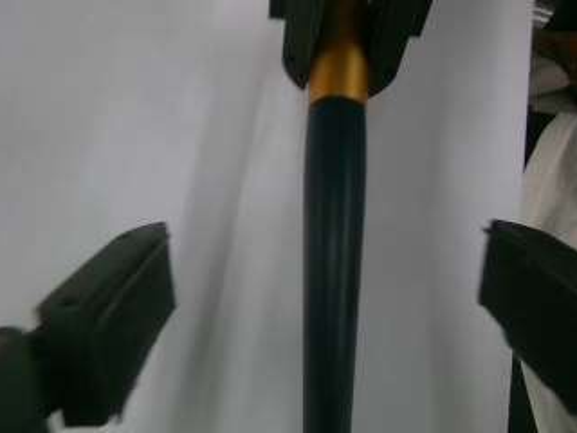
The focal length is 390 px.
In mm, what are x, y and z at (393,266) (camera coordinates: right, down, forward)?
(43, 20, 160)

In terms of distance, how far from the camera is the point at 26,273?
0.451ft

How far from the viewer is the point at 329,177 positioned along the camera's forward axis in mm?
99

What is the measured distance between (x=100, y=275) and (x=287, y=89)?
12.9 centimetres

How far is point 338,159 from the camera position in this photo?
0.328 feet

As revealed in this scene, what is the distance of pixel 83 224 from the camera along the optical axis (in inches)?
5.71

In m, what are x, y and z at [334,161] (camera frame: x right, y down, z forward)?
(0.012, -0.014, 0.100)

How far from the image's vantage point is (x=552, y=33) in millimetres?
372

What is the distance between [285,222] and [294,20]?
7.6 centimetres

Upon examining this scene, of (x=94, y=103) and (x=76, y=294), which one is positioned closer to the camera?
(x=76, y=294)

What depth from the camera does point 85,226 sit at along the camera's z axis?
145mm

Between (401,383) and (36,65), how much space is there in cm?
19.3

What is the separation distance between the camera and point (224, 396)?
5.40 inches

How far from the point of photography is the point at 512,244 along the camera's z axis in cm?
8.1

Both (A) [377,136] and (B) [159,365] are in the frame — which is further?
(A) [377,136]

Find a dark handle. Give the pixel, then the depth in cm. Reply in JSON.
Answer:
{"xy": [334, 251], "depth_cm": 9.1}

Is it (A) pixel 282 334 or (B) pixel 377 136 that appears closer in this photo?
(A) pixel 282 334

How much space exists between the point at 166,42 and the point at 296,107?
6.4cm
